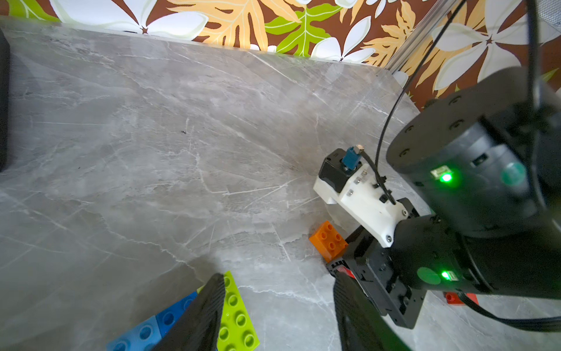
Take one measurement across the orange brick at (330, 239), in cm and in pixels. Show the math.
Real size: about 3.5 cm
Endpoints: (318, 250), (338, 233)
Size in pixels = sqrt((338 - 318)^2 + (250 - 233)^2) = 26 px
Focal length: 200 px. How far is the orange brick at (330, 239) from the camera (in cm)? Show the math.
Distance from the camera = focal length * real size / size in pixels = 200 * 3.5 / 26 = 26.9 cm
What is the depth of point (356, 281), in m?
0.194
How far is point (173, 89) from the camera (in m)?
0.312
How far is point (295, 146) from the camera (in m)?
0.347
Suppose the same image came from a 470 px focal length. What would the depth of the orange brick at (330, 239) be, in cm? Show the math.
Distance from the camera = focal length * real size / size in pixels = 470 * 3.5 / 26 = 63.3 cm
